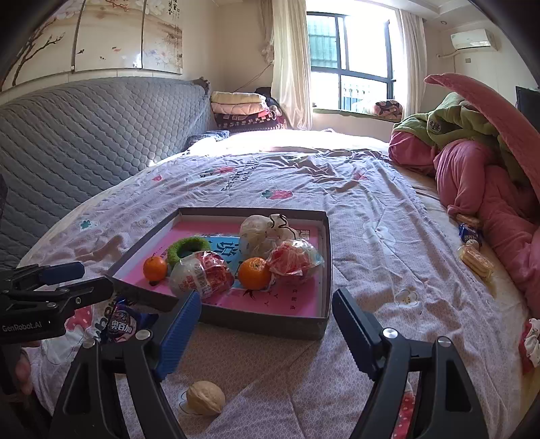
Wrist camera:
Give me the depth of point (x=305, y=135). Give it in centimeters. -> 121.8 centimeters, roughly.
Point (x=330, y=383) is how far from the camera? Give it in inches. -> The depth is 5.7 inches.
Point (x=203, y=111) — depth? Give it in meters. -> I'd estimate 1.456 meters.
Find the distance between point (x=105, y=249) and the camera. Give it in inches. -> About 13.0 inches.
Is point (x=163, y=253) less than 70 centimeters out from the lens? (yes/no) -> Yes
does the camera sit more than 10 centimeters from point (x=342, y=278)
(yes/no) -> Yes
